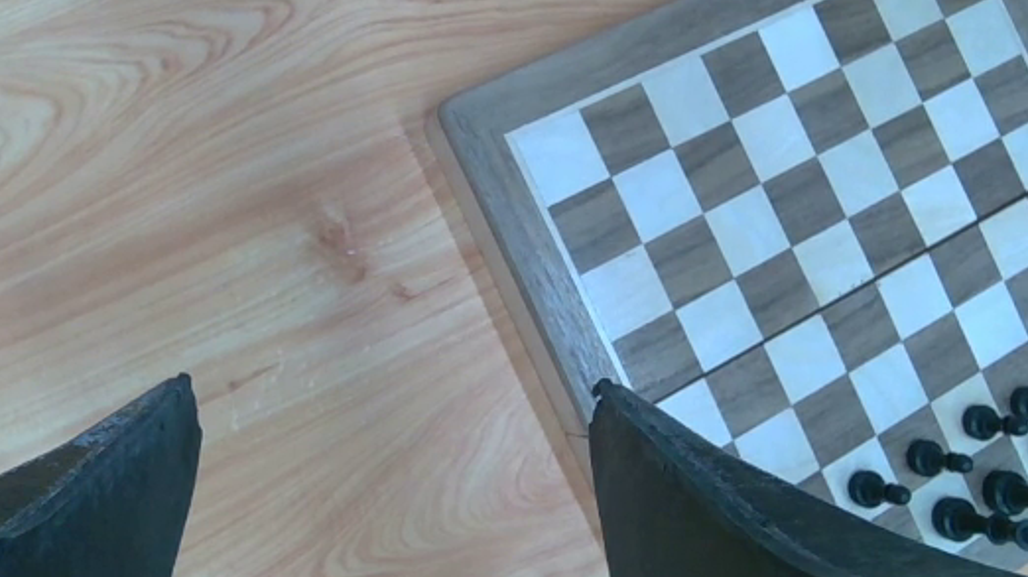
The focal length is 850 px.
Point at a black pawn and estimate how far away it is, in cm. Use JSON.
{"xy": [934, 459], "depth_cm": 35.9}
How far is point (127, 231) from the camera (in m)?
0.33
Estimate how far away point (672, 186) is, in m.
0.35
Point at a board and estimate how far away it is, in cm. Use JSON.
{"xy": [794, 197], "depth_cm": 35.9}
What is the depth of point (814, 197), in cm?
36.1
